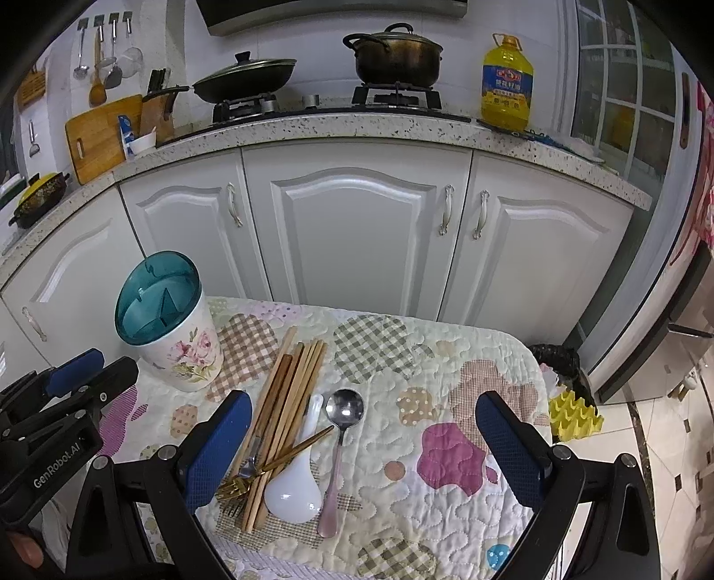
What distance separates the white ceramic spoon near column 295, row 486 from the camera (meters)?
roughly 0.221 meters

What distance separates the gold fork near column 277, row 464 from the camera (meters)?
roughly 0.235 meters

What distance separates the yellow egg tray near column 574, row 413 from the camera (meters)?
roughly 0.456 meters

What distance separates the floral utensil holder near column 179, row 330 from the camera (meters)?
roughly 0.232 meters

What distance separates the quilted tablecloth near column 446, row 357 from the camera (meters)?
roughly 0.335 meters

